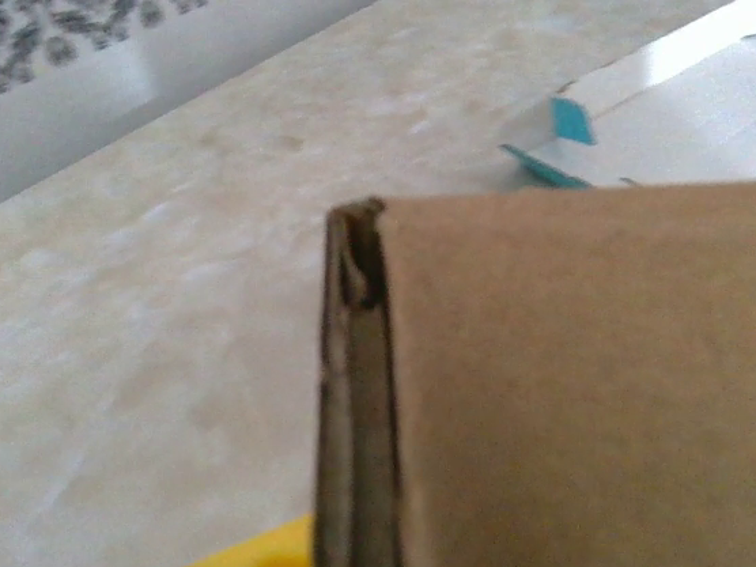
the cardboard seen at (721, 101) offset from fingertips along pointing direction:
28.1 centimeters.
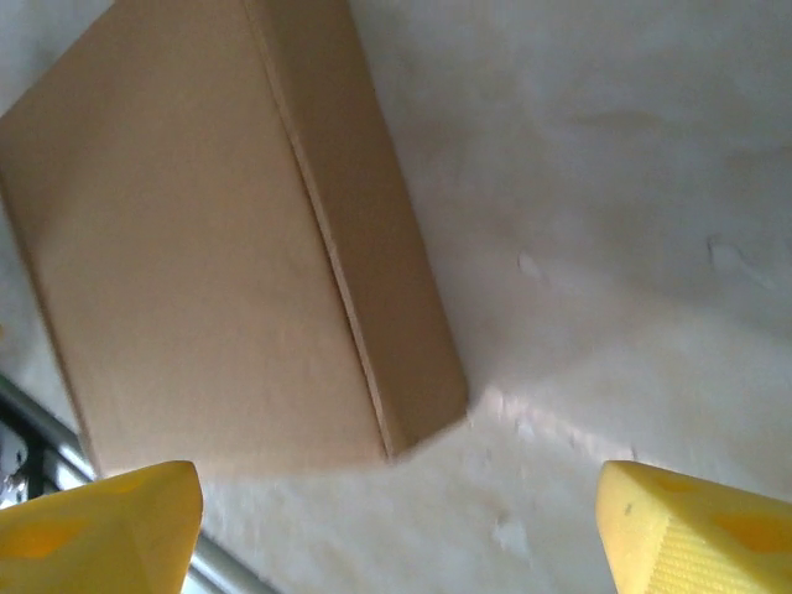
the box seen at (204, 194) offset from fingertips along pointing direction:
7.4 centimeters.
